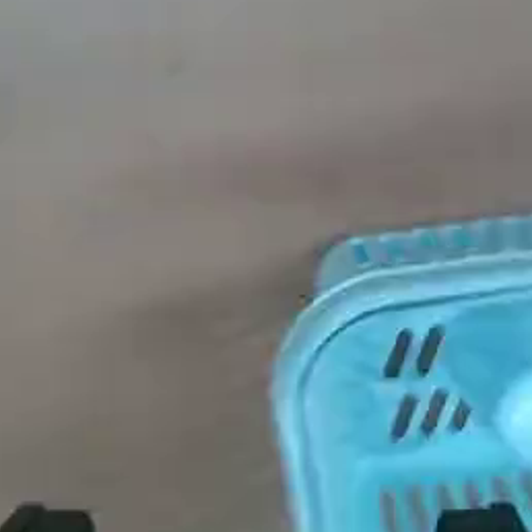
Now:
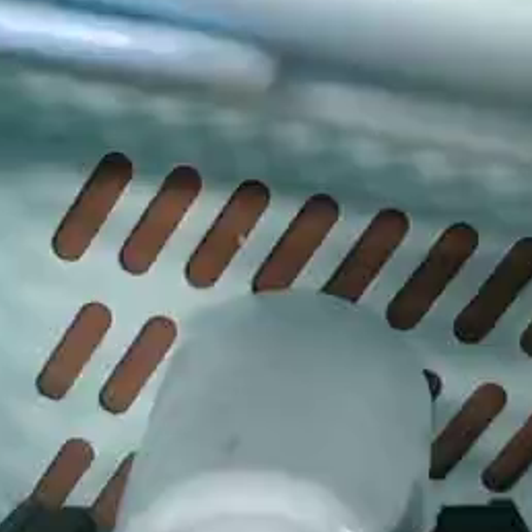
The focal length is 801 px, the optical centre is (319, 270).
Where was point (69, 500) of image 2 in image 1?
[411, 422]
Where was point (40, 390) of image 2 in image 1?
[386, 377]
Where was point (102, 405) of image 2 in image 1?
[416, 373]
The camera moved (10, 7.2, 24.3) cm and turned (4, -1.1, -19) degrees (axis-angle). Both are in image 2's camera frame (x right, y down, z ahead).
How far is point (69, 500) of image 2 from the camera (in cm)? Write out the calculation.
In image 1: (411, 422)
Lens distortion: small
With the camera's turn undone = (411, 422) rotated by (-4, 1.1, 19) degrees = (363, 505)
Disparity in x = 363 − 69 = 294 px
Pixels from centre = 363 − 319 = 44 px
Depth = (focal length × move right − pixels from centre × move ahead) / disparity = (801 × 10 − 44 × 24.3) / 294 = (8010 − 1069.2) / 294 = 6940.8 / 294 = 23.6 cm
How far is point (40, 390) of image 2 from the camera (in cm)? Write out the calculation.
In image 1: (386, 377)
Lens distortion: small
With the camera's turn undone = (386, 377) rotated by (-4, 1.1, 19) degrees = (354, 453)
Disparity in x = 354 − 40 = 314 px
Pixels from centre = 354 − 319 = 35 px
Depth = (focal length × move right − pixels from centre × move ahead) / disparity = (801 × 10 − 35 × 24.3) / 314 = (8010 − 850.5) / 314 = 7159.5 / 314 = 22.8 cm
